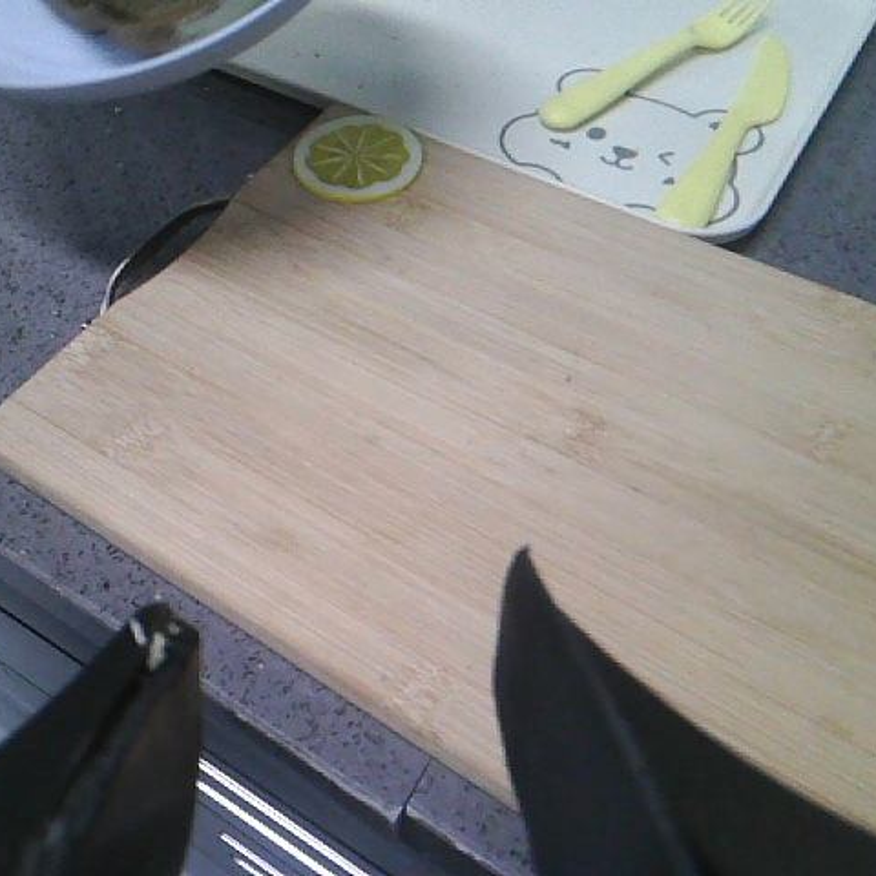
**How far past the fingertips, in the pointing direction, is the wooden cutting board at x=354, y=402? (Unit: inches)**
~8 inches

